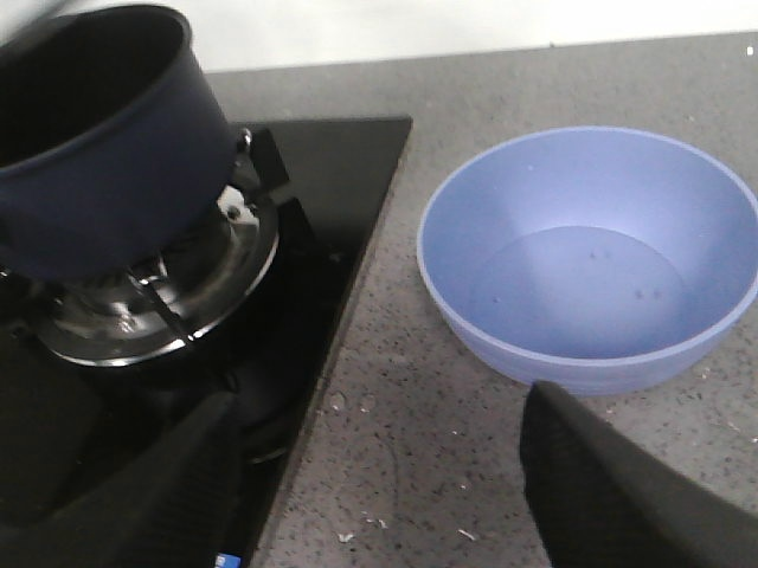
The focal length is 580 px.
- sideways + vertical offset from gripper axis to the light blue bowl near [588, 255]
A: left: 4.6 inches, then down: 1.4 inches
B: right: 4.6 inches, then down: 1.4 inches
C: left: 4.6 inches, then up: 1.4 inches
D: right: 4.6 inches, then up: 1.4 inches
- B
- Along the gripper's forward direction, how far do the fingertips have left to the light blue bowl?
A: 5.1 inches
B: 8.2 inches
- B
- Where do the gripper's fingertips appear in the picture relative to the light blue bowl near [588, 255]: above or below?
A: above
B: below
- B
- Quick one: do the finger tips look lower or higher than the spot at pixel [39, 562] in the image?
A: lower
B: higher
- B
